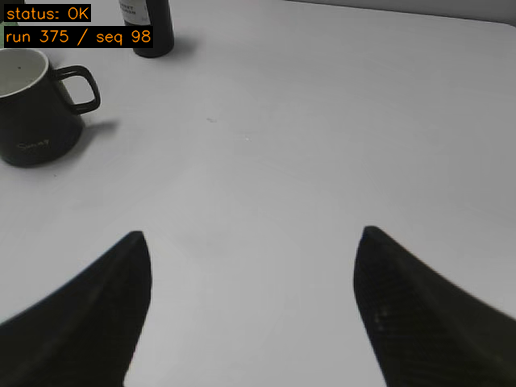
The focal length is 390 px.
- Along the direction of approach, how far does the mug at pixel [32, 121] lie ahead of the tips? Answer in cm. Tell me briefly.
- 26.1 cm ahead.
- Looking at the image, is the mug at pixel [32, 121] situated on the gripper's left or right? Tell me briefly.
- Left, as far as I can tell.
